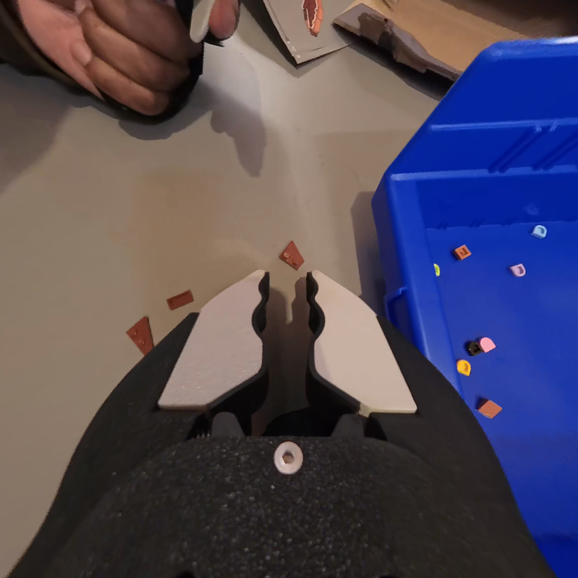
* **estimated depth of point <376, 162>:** 189 millimetres
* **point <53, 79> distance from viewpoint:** 208 millimetres
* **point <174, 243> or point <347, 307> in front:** point <347, 307>
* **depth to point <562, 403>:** 144 millimetres
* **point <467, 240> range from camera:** 170 millimetres
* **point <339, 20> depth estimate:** 211 millimetres
